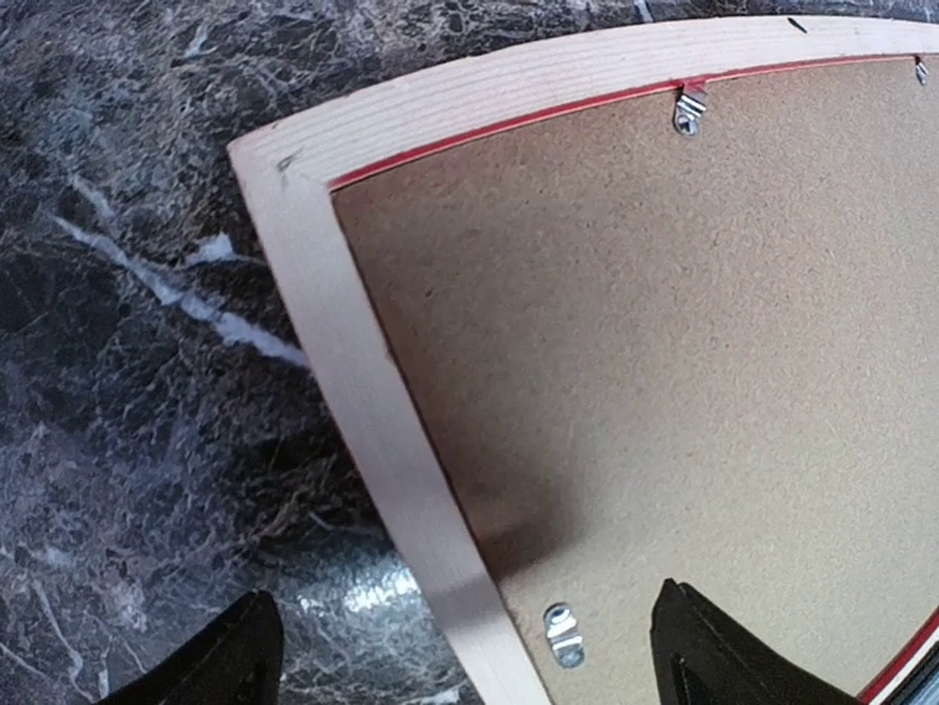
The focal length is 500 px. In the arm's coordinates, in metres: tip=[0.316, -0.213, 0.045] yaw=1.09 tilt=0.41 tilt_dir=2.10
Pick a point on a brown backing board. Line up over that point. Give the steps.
Brown backing board: pixel (663, 338)
Spot straight below the gripper: (445, 566)
Offset right in the image ≈ 0.056 m
Offset up in the image ≈ 0.055 m
Image right, in the arm's axes = (cos(yaw), sin(yaw)) = (cos(1.09), sin(1.09)) = (0.462, 0.887)
Image up, in the arm's axes = (-sin(yaw), cos(yaw)) = (-0.887, 0.462)
Move = offset right × image right + offset up × image up = 0.056 × (0.462, 0.887) + 0.055 × (-0.887, 0.462) = (-0.023, 0.075) m
Target = tip + move = (0.316, -0.213) + (-0.023, 0.075) = (0.293, -0.138) m
Length of the move = √((-0.023)² + 0.075²) = 0.078 m
Lined up before moving (within 0.02 m)? 0.078 ≥ 0.02, so no
